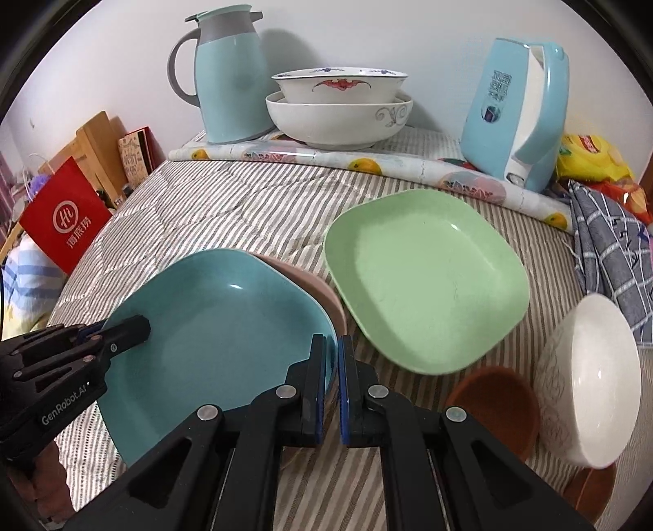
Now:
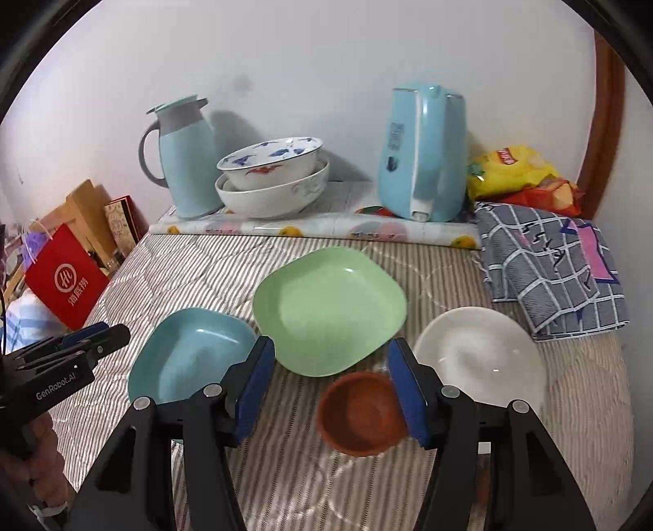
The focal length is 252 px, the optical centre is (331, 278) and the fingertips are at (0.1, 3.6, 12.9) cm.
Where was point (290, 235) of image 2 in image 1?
[364, 169]
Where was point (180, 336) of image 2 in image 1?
[200, 292]
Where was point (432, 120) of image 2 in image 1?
[556, 82]
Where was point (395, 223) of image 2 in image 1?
[492, 180]
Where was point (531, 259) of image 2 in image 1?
[625, 256]
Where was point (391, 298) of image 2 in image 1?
[508, 269]
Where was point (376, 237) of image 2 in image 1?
[472, 191]
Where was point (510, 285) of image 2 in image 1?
[604, 279]
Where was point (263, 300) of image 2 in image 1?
[339, 245]
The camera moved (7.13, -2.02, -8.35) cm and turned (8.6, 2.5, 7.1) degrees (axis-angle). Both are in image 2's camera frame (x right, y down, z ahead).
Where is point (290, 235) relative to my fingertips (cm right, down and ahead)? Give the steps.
Match in image 1: (364, 169)
Lens distortion: small
With the camera's turn undone = (364, 169) rotated by (-8.6, -2.5, -7.1) degrees = (341, 209)
Parallax in x = 341 - 290 = 51 px
Pixels from centre = 341 - 331 = 10 px
Depth = (focal length * move right - pixels from centre * move ahead) / parallax = (252 * 7.13 - 10 * (-8.35)) / 51 = (1796.76 - (-83.5)) / 51 = 1880.26 / 51 = 36.9 cm
Right of the camera = (x - centre x) * depth / focal length = (290 - 331) * 36.9 / 252 = -6.0 cm
Down from the camera = (y - centre y) * depth / focal length = (235 - 278) * 36.9 / 252 = -6.3 cm
From the fingertips = (right, down, depth) - fingertips = (-6.0, -6.3, 36.9) - (0.1, 3.6, 12.9) = (-6.1, -9.9, 24.0) cm
If I closed now, would that point be between the fingertips? no
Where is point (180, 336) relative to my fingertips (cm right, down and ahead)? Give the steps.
Match in image 1: (200, 292)
Lens distortion: too large to triangulate
Estimated depth: about 25.2 cm
Right of the camera: about -17.8 cm
Down from the camera: about 6.8 cm
From the fingertips = (right, down, depth) - fingertips = (-17.8, 6.8, 25.2) - (0.1, 3.6, 12.9) = (-17.9, 3.2, 12.3) cm
If I closed now, would that point be between the fingertips? no
